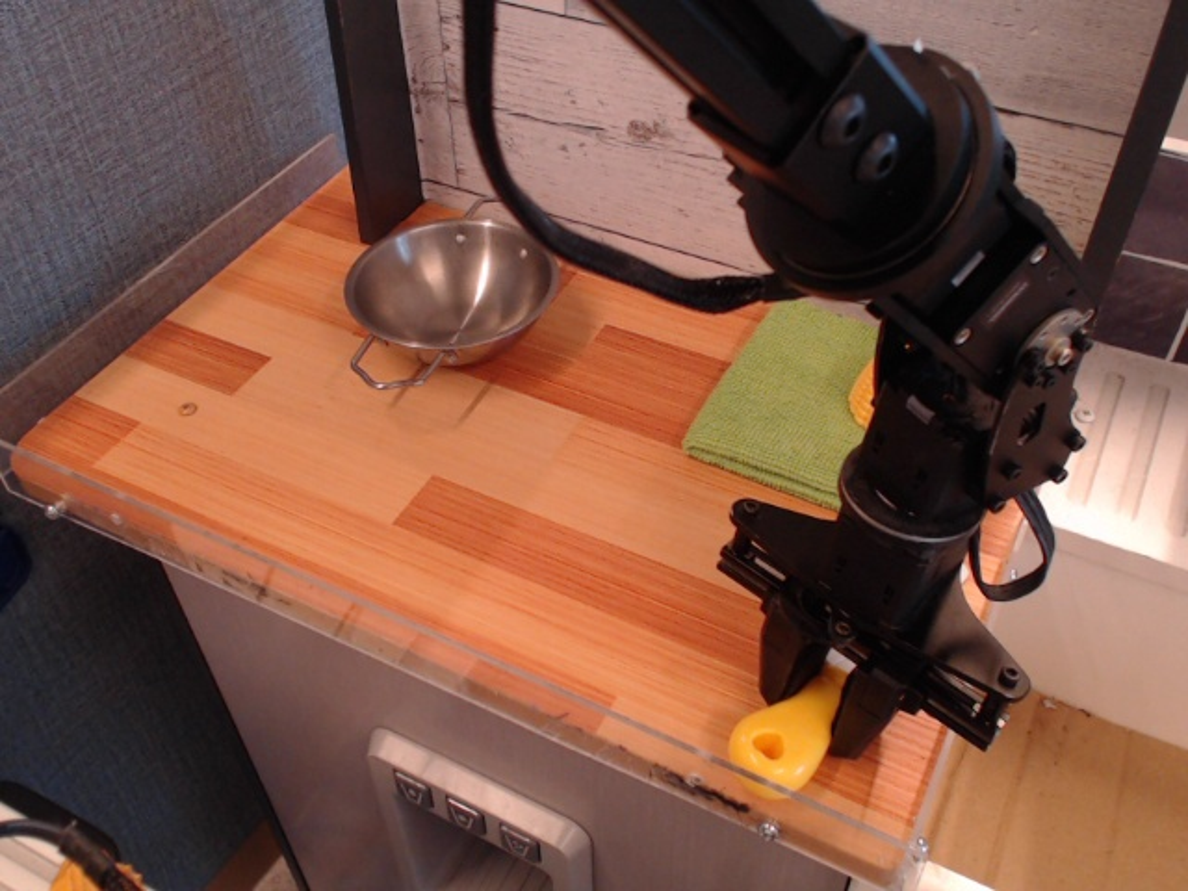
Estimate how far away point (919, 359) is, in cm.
30.9
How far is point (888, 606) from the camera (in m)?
0.326
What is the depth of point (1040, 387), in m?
0.263
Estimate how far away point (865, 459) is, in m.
0.310
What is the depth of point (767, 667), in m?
0.375
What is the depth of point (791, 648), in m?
0.361
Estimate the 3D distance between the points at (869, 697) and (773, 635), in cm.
3.6
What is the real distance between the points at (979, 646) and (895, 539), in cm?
5.7
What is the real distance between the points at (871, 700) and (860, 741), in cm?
2.2
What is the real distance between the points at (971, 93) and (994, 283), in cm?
4.8
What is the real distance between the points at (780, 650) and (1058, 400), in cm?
13.1
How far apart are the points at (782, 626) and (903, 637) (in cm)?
4.1
